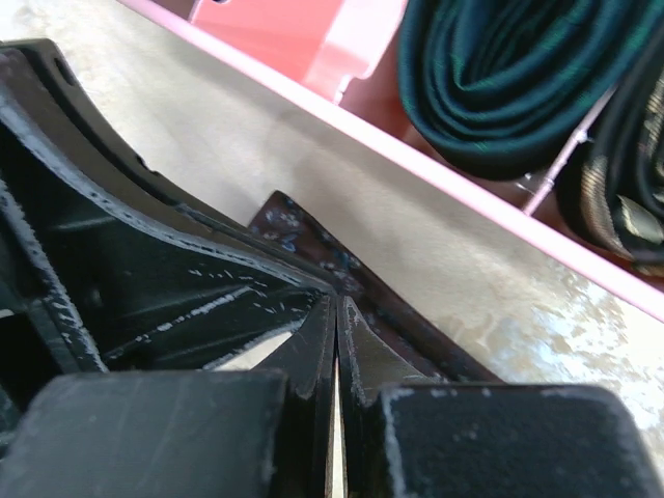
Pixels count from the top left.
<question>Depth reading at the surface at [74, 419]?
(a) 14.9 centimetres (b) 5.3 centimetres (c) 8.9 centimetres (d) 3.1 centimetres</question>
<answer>d</answer>
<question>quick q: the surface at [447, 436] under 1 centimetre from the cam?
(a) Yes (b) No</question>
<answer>b</answer>
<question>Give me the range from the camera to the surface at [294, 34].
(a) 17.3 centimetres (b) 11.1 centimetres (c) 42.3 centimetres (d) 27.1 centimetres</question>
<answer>a</answer>
